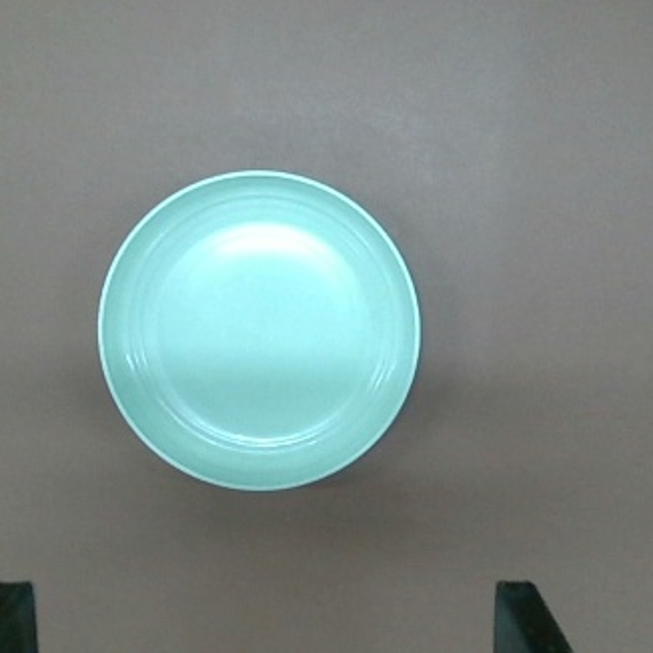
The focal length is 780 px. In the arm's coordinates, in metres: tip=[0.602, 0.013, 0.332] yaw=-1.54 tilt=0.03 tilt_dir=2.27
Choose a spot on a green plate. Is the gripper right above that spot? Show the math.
Green plate: pixel (259, 327)
Where the gripper would land: (315, 345)
Error right in the image ≈ -0.036 m
Error up in the image ≈ 0.012 m
Image right, in the arm's axes = (cos(yaw), sin(yaw)) = (cos(-1.54), sin(-1.54)) = (0.031, -1.000)
Image up, in the arm's axes = (-sin(yaw), cos(yaw)) = (1.000, 0.031)
Move = error right × image right + error up × image up = -0.036 × (0.031, -1.000) + 0.012 × (1.000, 0.031) = (0.011, 0.036) m
Goal = tip + move = (0.602, 0.013) + (0.011, 0.036) = (0.613, 0.049) m
Distance to move = √(0.011² + 0.036²) = 0.038 m
Lined up (within 0.02 m)? 0.038 ≥ 0.02, so no
